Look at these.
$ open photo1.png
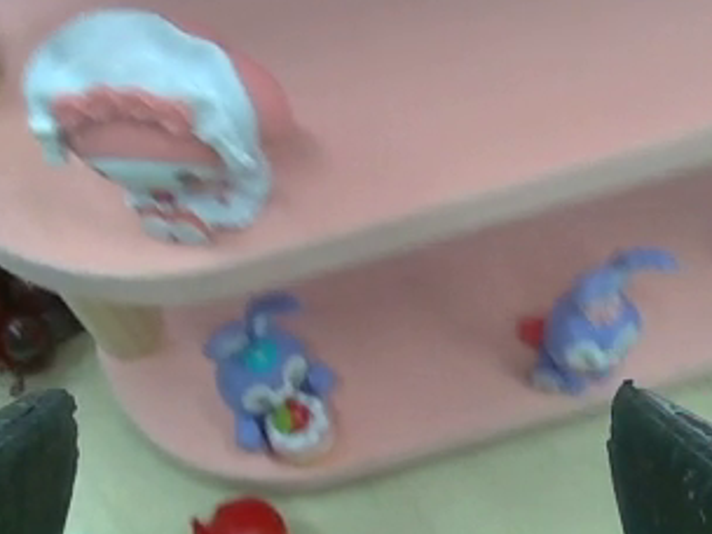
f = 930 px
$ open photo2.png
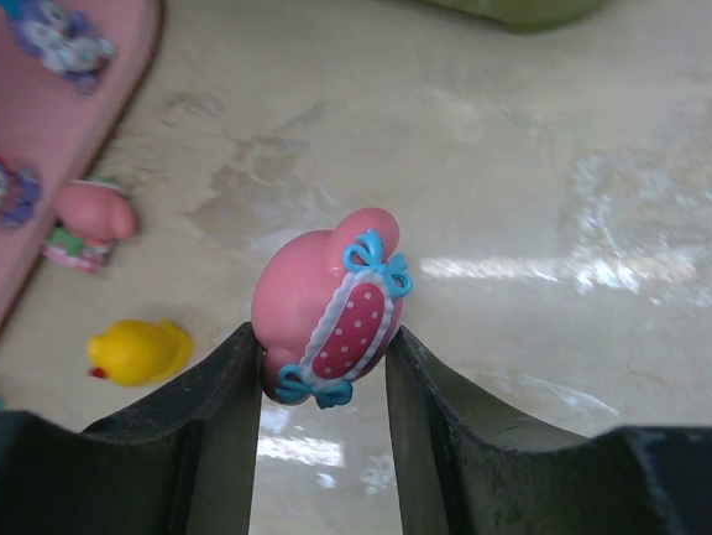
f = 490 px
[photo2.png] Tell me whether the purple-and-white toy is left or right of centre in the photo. Left
